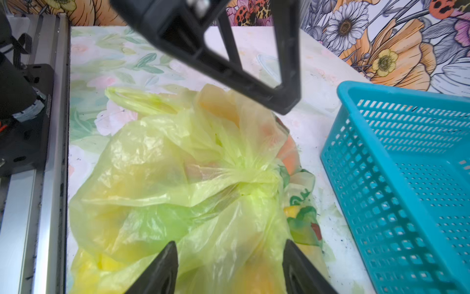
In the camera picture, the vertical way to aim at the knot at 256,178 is up.
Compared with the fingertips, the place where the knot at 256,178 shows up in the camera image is higher.
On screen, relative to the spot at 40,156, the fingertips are lower.
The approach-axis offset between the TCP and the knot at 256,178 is 45 millimetres.
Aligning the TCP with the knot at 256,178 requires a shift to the right.
